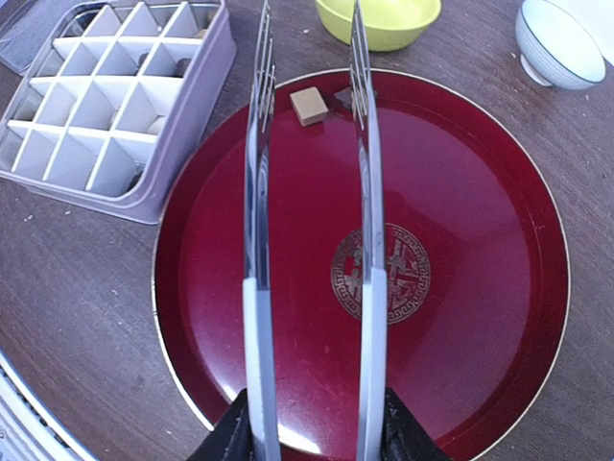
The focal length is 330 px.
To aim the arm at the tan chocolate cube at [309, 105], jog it 4 millimetres to the left and 79 millimetres up.
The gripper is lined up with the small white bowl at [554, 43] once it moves 269 millimetres to the right and 175 millimetres up.
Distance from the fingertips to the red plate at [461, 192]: 197 millimetres.
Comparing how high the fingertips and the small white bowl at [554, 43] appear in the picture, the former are lower.
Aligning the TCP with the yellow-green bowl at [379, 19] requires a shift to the right.
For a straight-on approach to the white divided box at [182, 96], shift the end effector 86 millimetres to the left and 90 millimetres up.
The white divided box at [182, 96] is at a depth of 190 millimetres.
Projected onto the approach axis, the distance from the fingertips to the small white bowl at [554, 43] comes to 251 millimetres.
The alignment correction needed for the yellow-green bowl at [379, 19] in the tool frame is 61 millimetres to the right and 163 millimetres up.
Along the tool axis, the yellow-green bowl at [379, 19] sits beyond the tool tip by 254 millimetres.
